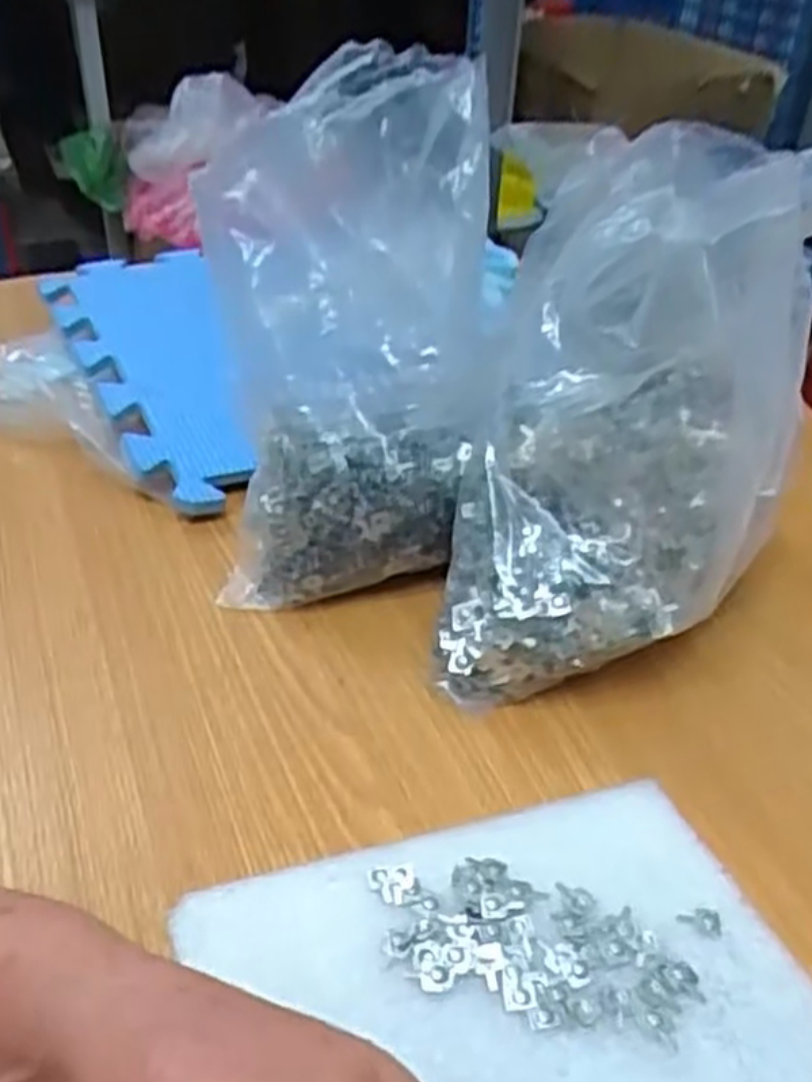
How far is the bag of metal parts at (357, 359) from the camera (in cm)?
42.1
